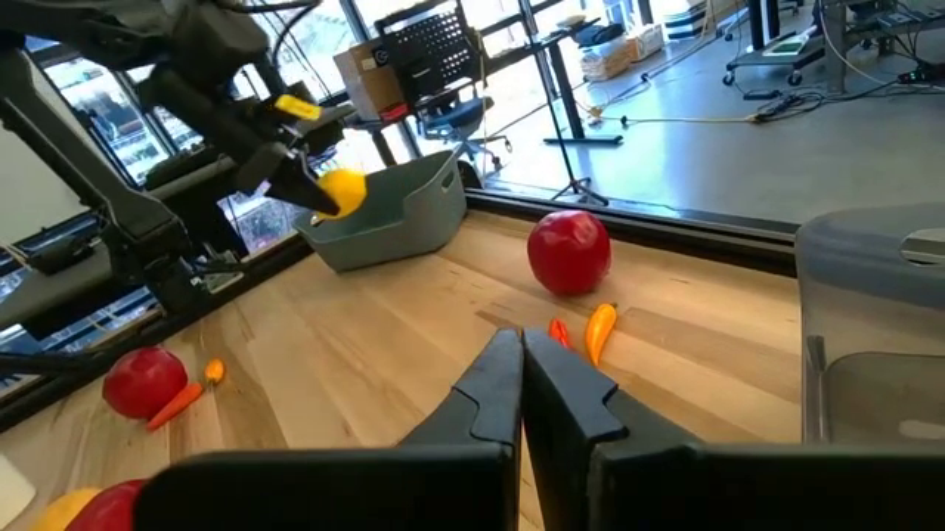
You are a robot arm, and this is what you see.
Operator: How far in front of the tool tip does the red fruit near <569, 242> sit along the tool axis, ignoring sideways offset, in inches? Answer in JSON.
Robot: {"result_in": 9.8}
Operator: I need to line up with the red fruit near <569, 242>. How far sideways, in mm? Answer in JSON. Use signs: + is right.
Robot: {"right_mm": 55}
